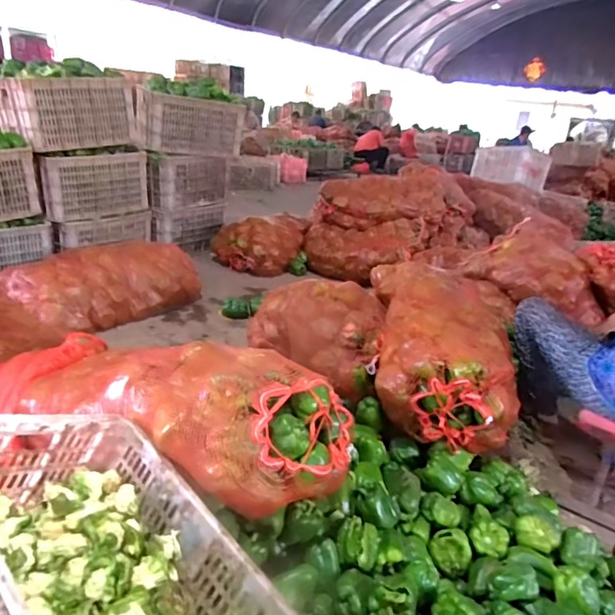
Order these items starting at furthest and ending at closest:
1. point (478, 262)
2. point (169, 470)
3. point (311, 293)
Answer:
point (478, 262), point (311, 293), point (169, 470)

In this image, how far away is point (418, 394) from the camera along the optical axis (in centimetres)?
117.0

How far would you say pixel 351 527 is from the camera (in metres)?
1.01

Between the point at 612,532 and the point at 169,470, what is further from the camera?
the point at 612,532

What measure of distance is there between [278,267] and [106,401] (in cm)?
145.9

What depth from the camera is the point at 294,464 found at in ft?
2.87

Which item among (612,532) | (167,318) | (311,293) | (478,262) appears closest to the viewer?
(612,532)

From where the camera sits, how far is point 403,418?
122.0 cm

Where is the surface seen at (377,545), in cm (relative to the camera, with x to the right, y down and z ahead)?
(13.9, 47.6, 99.2)

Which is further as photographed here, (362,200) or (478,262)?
(362,200)

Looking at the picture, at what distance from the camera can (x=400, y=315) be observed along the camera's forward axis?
1329mm

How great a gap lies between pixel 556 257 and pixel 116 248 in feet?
5.50

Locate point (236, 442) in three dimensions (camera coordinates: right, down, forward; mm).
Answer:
(-121, 229, 844)

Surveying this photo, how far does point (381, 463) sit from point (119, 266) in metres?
1.32

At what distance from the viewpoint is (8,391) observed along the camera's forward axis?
1.14m

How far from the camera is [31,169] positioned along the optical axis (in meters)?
2.00

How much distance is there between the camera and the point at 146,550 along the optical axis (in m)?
0.79

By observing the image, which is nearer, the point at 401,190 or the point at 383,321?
the point at 383,321

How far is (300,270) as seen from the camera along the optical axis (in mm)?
2390

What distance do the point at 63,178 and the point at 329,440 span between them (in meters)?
1.75

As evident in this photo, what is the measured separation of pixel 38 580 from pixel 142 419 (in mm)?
299

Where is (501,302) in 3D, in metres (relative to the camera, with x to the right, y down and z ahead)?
(0.659, -0.017, 1.687)

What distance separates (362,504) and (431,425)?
25.9 cm
